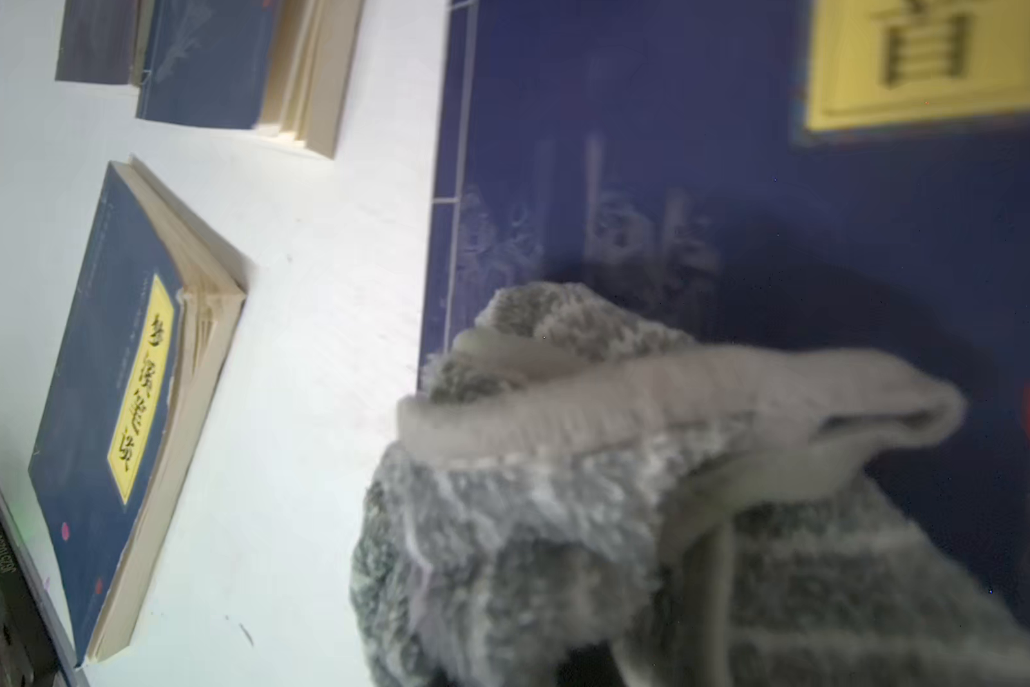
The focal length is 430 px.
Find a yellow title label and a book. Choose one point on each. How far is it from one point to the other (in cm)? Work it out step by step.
Yellow title label: at (143, 390), depth ~ 19.0 cm
Book: at (156, 298), depth ~ 18.4 cm
Gap across the image ~ 3.9 cm
Depth gap = 19.0 - 18.4 = 0.6 cm
Distance = sqrt(gap across the image**2 + depth gap**2) = sqrt(3.9**2 + 0.6**2) = 3.9 cm
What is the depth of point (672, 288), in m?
0.094
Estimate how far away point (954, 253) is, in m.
0.070
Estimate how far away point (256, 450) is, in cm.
16.7
